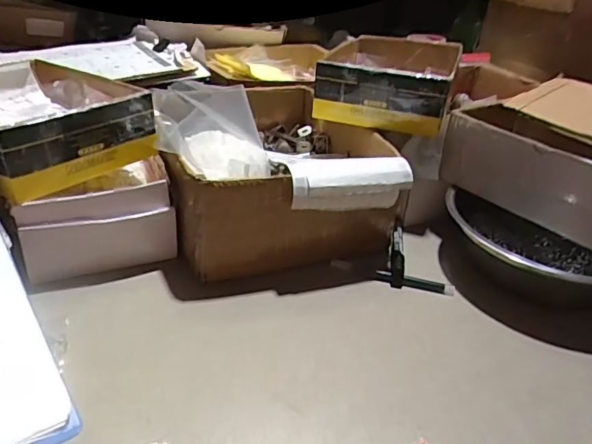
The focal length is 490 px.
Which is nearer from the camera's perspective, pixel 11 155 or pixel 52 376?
pixel 52 376

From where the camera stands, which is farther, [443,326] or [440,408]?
[443,326]

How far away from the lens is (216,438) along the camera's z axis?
1.199ft

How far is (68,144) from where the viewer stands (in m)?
0.485

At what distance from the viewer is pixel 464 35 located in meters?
1.787

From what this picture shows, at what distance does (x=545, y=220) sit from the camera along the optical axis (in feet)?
1.886

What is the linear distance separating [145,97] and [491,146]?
0.418 m

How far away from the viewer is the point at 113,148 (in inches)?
21.31

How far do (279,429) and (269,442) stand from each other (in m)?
0.014

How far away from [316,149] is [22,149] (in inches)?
17.04

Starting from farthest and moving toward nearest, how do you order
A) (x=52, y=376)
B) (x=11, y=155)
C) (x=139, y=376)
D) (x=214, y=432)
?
1. (x=11, y=155)
2. (x=139, y=376)
3. (x=214, y=432)
4. (x=52, y=376)

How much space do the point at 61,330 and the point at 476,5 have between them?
1746 mm

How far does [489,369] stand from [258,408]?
0.224m

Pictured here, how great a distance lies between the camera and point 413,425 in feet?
1.284

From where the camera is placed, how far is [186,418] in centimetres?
37.8

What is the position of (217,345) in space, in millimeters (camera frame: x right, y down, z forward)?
(-74, 116, 452)

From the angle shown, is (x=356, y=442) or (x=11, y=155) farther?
(x=11, y=155)

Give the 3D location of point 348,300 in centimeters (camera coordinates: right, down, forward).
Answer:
(5.8, 8.5, 52.7)

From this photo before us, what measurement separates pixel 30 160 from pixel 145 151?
0.131m

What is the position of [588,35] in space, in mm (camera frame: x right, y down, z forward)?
(441, -282, 733)

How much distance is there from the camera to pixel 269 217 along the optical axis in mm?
516

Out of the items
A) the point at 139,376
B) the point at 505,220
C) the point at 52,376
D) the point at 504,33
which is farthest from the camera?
the point at 504,33

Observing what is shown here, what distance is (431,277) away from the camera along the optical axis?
59.3 centimetres
